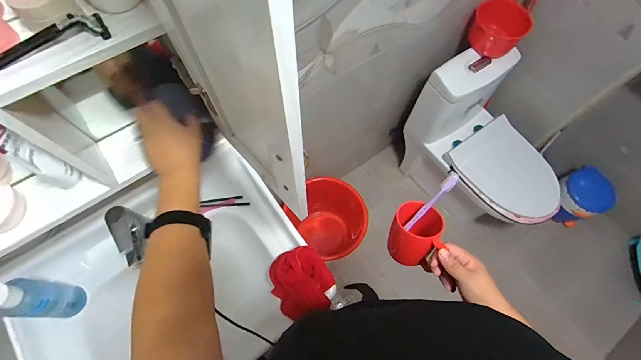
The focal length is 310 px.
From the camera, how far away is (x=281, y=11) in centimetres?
16.4

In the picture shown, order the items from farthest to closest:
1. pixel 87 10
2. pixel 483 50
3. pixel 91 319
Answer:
pixel 483 50 > pixel 91 319 > pixel 87 10

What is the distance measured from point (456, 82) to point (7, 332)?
1435mm

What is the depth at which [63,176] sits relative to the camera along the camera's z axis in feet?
1.54

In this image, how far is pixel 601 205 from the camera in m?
1.47

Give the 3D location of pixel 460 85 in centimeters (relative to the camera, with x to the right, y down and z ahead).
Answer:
(53.7, -35.9, 116.4)

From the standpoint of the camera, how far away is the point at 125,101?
1.913 feet

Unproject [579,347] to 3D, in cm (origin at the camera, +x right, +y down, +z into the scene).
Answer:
(139.3, 90.5, 159.4)

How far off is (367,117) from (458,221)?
0.82 metres

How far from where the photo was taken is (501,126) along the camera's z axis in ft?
4.66

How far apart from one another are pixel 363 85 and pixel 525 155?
811 millimetres

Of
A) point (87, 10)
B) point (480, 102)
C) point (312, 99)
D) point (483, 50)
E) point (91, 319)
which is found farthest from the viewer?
point (312, 99)

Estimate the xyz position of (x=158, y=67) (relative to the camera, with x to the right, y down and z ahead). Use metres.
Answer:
(-0.289, -0.200, 0.559)

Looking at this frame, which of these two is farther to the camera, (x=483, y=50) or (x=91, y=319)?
(x=483, y=50)

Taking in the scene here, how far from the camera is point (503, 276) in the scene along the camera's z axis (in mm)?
1741

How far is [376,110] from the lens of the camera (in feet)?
4.93

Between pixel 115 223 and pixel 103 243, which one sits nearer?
pixel 115 223

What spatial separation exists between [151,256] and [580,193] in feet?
6.13

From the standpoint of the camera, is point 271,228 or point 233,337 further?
point 271,228

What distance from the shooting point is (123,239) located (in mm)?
638

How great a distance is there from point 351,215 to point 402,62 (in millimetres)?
687

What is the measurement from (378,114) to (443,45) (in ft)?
1.38

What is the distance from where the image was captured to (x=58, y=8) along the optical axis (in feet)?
1.13
